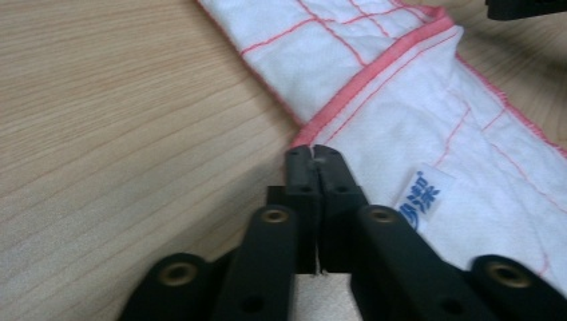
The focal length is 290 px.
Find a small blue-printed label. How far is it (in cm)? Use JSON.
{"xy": [429, 183], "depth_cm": 9.6}
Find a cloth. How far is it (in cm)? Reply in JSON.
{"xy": [367, 75], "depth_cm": 11.2}
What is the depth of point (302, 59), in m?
0.118
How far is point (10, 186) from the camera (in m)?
0.091
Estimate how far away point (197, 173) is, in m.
0.108
